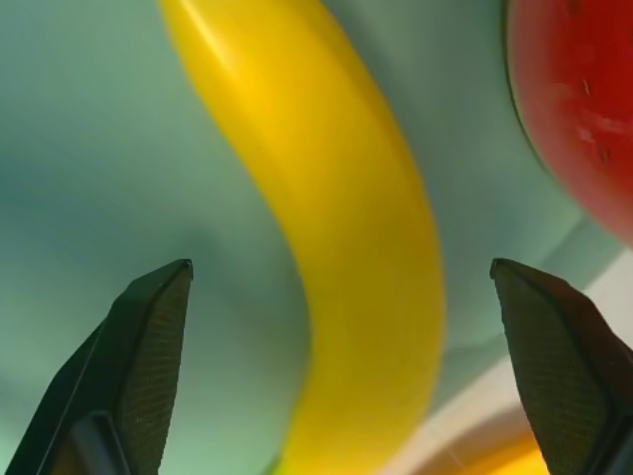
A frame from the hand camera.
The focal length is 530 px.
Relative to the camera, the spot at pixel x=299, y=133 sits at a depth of 4.6 inches.
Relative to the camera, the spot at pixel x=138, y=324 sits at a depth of 3.6 inches.
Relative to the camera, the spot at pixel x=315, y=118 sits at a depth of 4.6 inches.
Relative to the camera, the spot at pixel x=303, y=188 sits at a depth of 4.8 inches.
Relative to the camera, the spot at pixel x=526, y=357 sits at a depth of 4.3 inches.
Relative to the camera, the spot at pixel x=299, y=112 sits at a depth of 4.5 inches.
